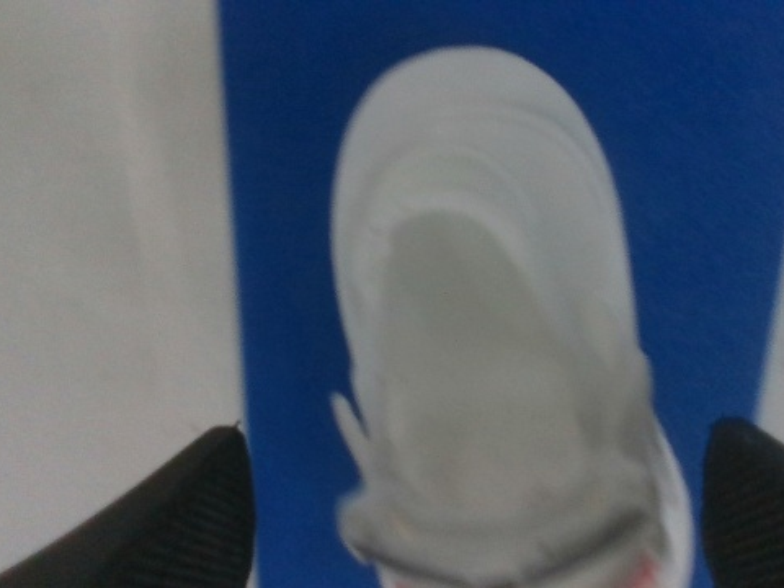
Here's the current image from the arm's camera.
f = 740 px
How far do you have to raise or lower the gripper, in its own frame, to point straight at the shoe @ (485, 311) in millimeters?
Up 17 mm
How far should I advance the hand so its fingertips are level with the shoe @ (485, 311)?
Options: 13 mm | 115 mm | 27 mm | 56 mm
27 mm
